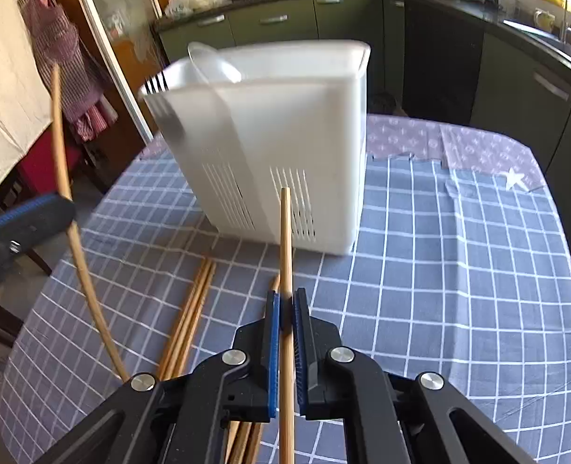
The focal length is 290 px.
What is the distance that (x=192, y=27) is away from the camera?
1.231 metres

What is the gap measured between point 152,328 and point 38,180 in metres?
1.145

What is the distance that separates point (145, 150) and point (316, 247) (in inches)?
13.15

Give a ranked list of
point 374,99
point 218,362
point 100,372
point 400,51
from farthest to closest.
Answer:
point 374,99, point 400,51, point 100,372, point 218,362

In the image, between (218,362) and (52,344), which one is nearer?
(218,362)

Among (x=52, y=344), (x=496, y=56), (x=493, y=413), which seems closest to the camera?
(x=493, y=413)

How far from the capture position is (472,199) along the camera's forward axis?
9.57 inches

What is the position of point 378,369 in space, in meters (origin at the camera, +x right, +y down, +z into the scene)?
(0.026, 0.039, 0.072)

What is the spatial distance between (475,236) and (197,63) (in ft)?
0.893

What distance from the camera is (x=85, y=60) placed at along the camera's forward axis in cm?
80.2

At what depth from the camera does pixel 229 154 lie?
18.3cm

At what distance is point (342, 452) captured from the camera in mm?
141

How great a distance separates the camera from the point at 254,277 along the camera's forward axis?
23.5 cm

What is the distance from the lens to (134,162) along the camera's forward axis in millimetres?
394

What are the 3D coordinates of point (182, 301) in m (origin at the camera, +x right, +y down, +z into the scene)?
(-0.088, 0.060, 0.231)

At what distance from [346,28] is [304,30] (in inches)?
9.73

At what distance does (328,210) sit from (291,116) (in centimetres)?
7.6

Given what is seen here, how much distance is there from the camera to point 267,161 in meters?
0.178

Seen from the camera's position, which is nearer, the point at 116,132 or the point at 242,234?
the point at 242,234

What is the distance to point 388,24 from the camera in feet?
4.064

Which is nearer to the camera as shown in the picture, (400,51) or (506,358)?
(506,358)

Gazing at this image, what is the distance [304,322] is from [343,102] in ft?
0.331

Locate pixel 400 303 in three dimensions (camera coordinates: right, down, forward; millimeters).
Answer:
(86, 53, 199)
